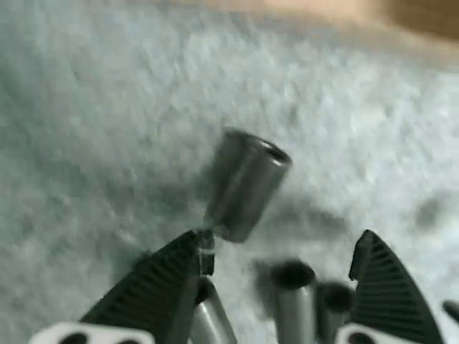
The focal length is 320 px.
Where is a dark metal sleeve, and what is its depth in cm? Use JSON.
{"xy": [251, 166], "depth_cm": 11.2}
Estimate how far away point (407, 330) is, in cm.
7.7
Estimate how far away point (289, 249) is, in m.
0.13
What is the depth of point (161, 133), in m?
0.11
